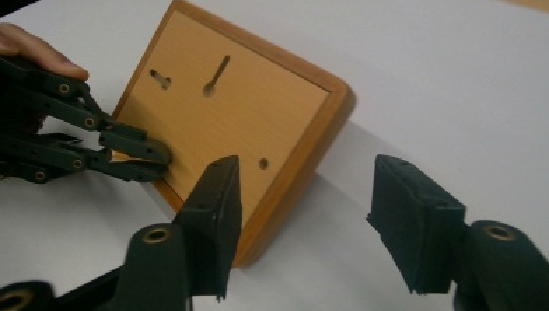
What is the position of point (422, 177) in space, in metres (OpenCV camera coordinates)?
(0.041, 0.006, 0.084)

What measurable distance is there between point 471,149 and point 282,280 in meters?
0.158

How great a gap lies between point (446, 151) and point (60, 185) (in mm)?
296

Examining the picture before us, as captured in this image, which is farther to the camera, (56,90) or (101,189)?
(101,189)

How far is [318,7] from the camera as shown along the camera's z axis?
1.114 feet

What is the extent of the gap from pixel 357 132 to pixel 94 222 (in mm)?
206

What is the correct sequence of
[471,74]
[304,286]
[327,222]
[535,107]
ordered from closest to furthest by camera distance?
[304,286], [327,222], [535,107], [471,74]

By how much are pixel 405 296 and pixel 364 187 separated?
0.070 m

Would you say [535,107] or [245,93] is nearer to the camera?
[245,93]

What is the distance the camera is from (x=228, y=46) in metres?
0.194

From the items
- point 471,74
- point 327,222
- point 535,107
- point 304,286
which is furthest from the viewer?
point 471,74

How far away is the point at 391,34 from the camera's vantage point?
0.964 feet

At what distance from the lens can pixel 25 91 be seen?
0.174 m

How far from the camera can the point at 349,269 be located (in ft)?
0.580

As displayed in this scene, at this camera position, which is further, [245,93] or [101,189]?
[101,189]

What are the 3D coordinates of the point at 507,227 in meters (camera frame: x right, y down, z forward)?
(0.051, 0.016, 0.065)

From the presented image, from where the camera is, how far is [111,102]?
29.9 centimetres

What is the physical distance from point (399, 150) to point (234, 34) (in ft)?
0.457

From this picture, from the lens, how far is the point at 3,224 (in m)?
0.233

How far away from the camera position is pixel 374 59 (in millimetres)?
277

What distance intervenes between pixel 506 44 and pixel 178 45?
27.9 cm

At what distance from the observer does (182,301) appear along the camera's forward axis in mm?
49

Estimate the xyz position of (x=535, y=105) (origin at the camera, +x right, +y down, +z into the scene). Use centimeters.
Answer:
(19.6, -3.7, 22.2)
